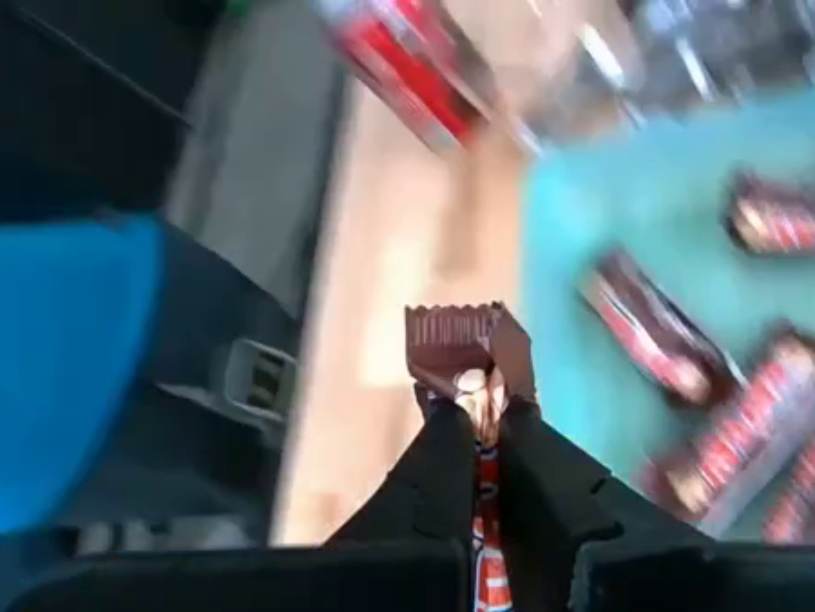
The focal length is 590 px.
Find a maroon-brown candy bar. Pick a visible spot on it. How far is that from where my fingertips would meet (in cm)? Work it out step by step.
Where the fingertips would meet: at (494, 425), depth ~ 10.9 cm
Maroon-brown candy bar: at (676, 355), depth ~ 26.6 cm
Ahead = object depth - fingertip depth = 26.6 - 10.9 = 15.7 cm
Right of the fingertips ~ 9.8 cm
Down from the fingertips ~ -0.5 cm
Distance = sqrt(ahead**2 + right**2 + down**2) = sqrt(15.7**2 + 9.8**2 + (-0.5)**2) = 18.5 cm
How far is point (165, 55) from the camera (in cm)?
226.8
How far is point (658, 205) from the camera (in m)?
0.318
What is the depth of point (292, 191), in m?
1.978
